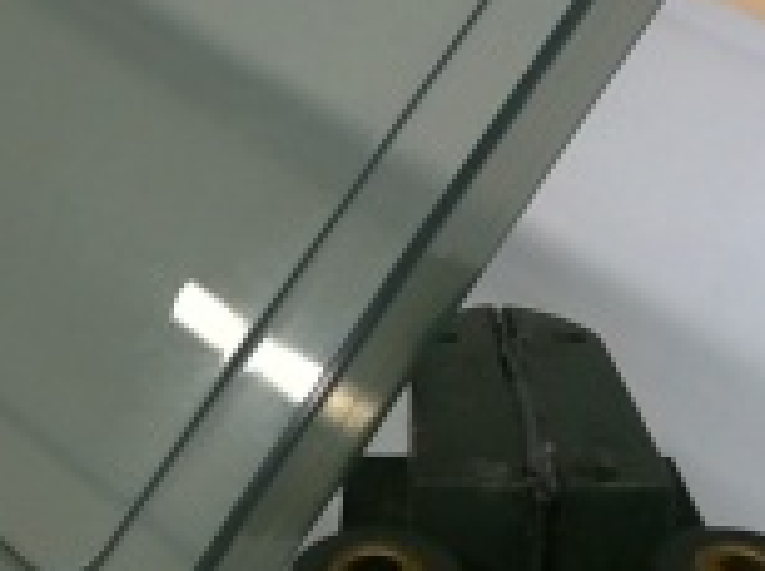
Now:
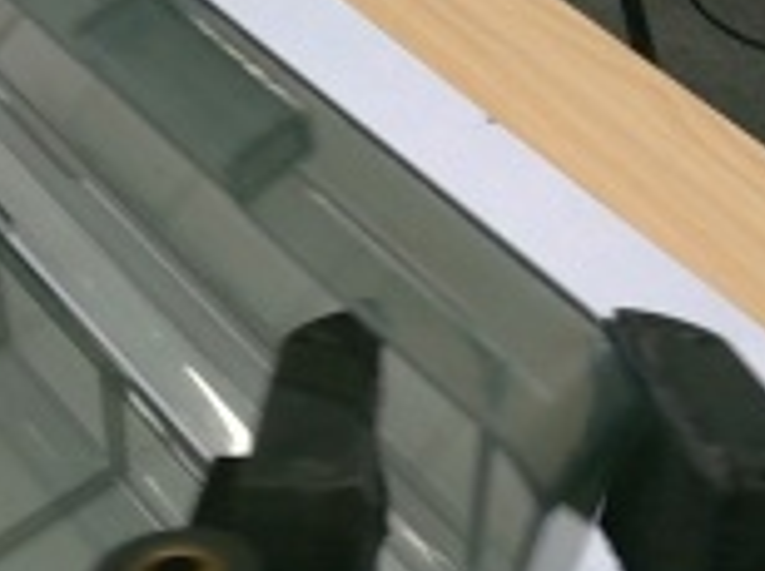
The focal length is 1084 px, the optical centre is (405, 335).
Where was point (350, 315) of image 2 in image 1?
moved
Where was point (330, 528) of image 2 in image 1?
on the gripper
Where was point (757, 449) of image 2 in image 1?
on the gripper
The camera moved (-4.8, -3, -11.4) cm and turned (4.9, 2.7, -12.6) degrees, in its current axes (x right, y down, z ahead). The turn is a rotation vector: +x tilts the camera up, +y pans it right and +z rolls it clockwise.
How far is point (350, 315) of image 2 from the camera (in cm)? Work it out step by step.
Same point in image 1: it moved, so can't triangulate
Depth by eye ~ 10.0 cm
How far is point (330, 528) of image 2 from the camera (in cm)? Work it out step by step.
Same point in image 1: it moves with the camera, so can't triangulate
Depth by eye ~ 7.6 cm
